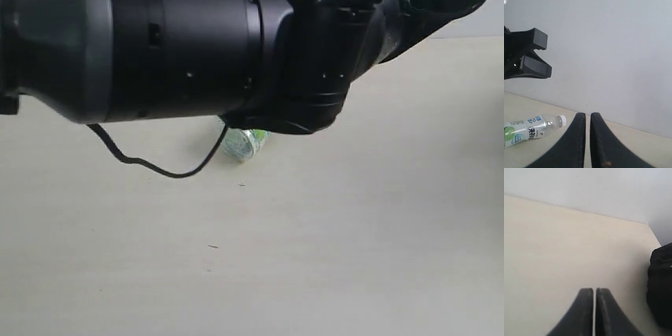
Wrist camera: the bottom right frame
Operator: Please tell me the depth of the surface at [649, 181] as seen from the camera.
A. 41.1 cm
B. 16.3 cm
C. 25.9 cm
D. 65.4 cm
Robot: D
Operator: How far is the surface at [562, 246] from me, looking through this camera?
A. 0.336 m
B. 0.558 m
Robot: B
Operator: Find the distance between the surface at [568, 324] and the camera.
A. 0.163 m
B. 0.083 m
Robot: B
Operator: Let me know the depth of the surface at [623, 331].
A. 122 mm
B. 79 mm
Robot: B
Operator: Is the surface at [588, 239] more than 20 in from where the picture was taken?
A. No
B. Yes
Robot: B
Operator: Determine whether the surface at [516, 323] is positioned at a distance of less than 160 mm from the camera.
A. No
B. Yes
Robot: A
